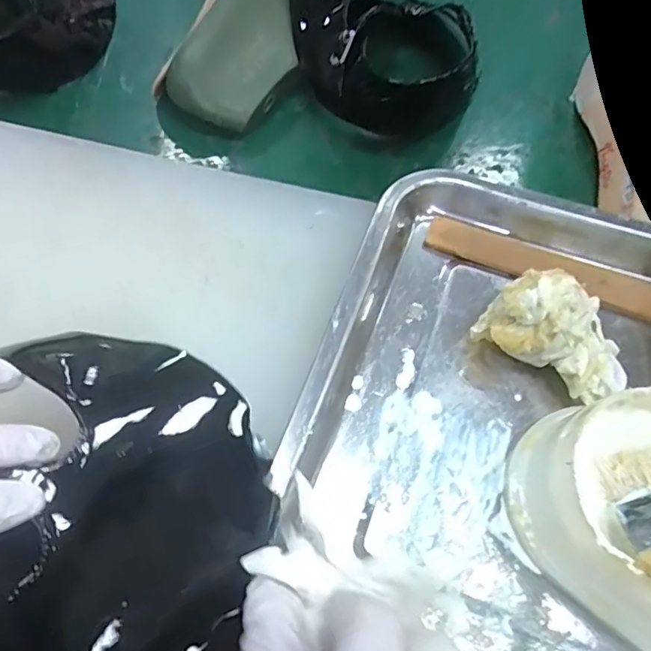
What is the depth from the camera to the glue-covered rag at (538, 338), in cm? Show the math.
Opposite edges: (487, 305), (627, 386)
Actual size across the view ≈ 8.7 cm
Size in pixels = sqrt((627 - 487)^2 + (386 - 305)^2) = 162 px
Focal length ≈ 530 px
Depth = focal length * actual size / size in pixels = 530 * 8.7 / 162 = 28.5 cm
